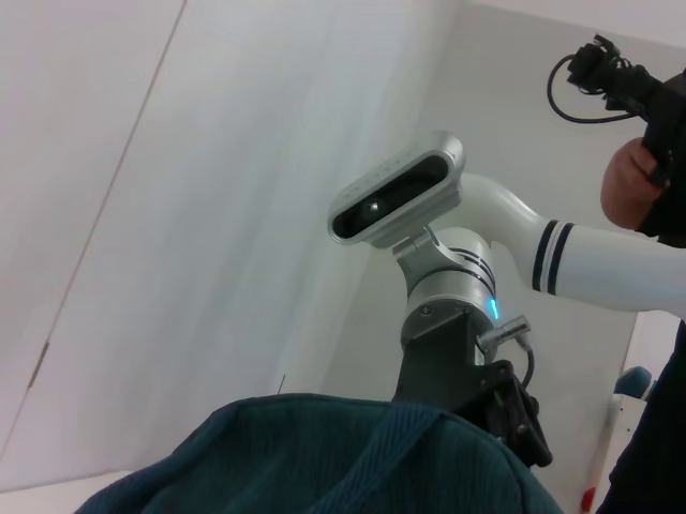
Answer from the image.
Pixel (127, 428) closer than 1m to the lens? (yes/no)
=> Yes
Pixel (278, 354) closer than 0.5m to the lens? (yes/no)
=> No
Pixel (528, 81) closer than 0.8m to the lens? (yes/no)
=> No
Pixel (592, 183) closer than 2m to the lens? (yes/no)
=> Yes
Pixel (311, 346) closer than 2.1m to the lens? (yes/no)
=> Yes
Pixel (36, 304) closer than 0.3m to the lens? (yes/no)
=> No
